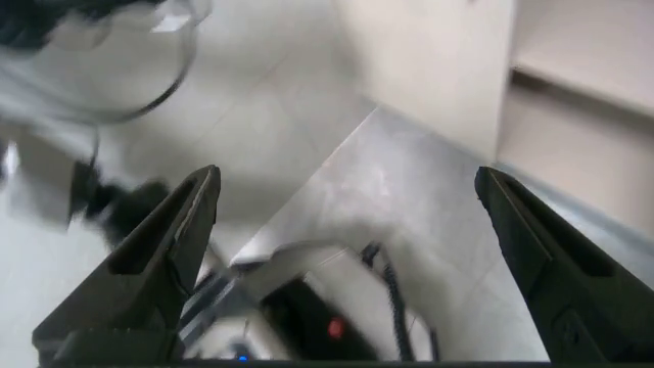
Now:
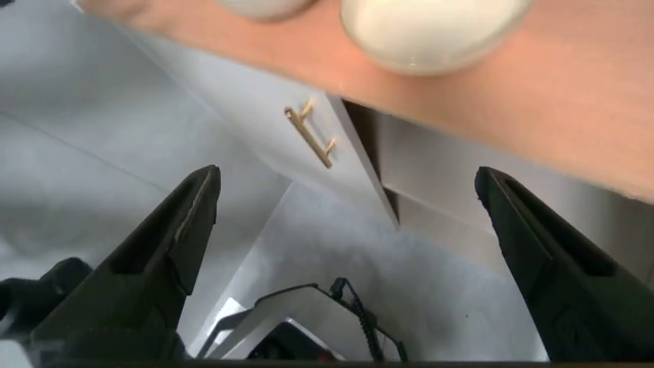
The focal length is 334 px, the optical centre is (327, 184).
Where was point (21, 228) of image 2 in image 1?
[105, 40]
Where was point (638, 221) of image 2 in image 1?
out of view
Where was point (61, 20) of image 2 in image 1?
out of view
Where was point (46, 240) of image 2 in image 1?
[123, 67]
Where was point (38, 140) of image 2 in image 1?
out of view
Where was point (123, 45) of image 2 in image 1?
out of view
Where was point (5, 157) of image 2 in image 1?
out of view
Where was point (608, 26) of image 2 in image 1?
out of view
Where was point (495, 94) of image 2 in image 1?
out of view
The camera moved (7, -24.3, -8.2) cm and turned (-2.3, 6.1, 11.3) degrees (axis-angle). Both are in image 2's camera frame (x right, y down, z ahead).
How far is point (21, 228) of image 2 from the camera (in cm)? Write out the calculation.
In image 1: (105, 40)
Lens distortion: small
With the camera's turn undone = (105, 40) rotated by (2.3, -6.1, -11.3) degrees = (16, 66)
Parallax in y = 66 - 228 = -162 px
Pixels from centre = 66 - 184 = -118 px
Depth = (focal length * move down - pixels from centre * move ahead) / parallax = (334 * (-24.3) - (-118) * (-8.2)) / (-162) = (-8116.2 - 967.6) / (-162) = -9083.8 / (-162) = 56.1 cm
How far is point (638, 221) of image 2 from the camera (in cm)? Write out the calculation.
In image 1: out of view, so can't triangulate
Depth by eye: about 47.3 cm
